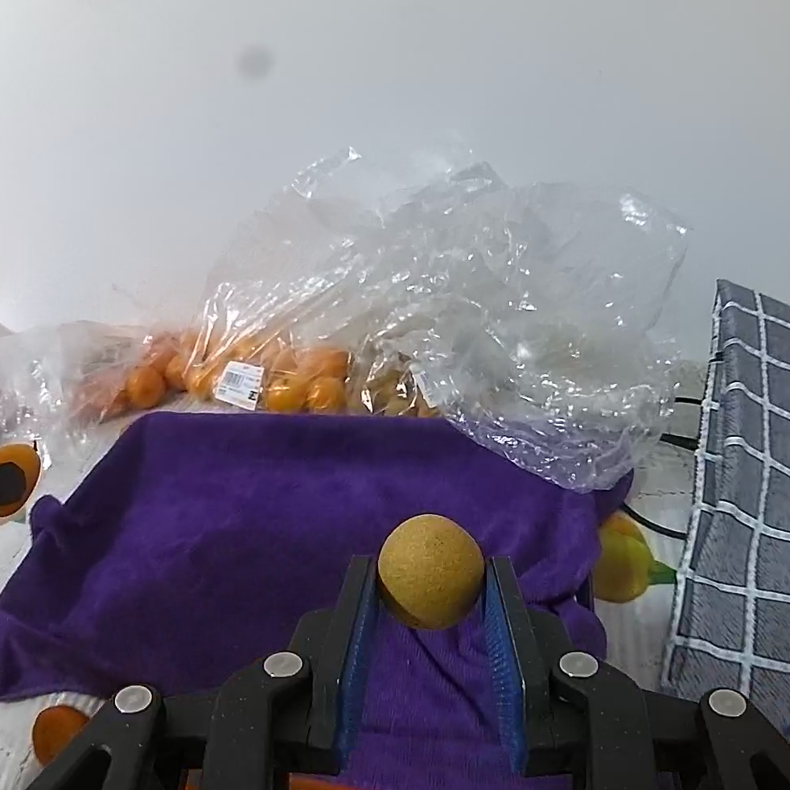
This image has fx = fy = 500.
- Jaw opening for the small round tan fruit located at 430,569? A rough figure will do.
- ~25mm
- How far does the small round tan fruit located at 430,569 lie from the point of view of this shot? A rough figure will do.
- ~109mm
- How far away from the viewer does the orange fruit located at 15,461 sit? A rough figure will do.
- ~174mm
